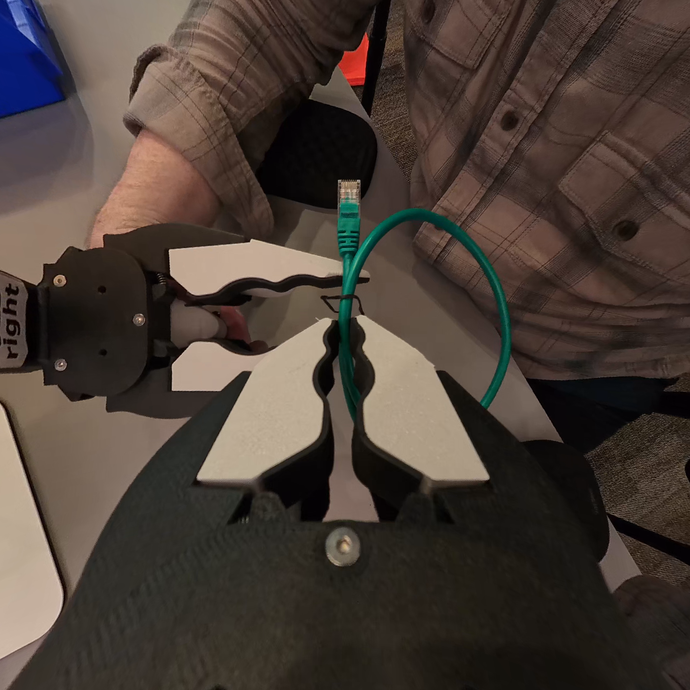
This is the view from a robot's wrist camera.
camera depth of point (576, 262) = 9.2in
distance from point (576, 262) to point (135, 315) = 12.1in
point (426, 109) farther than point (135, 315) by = 4.9in
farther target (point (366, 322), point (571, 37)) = point (571, 37)
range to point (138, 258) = 5.7in
